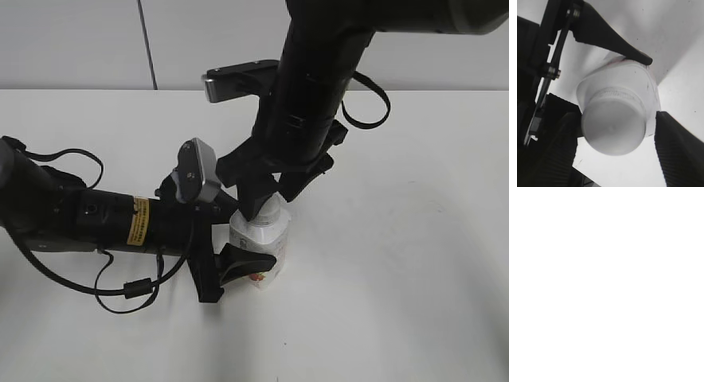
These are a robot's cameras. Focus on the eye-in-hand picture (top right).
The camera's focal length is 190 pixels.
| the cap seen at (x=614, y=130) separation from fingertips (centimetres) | 0.9 |
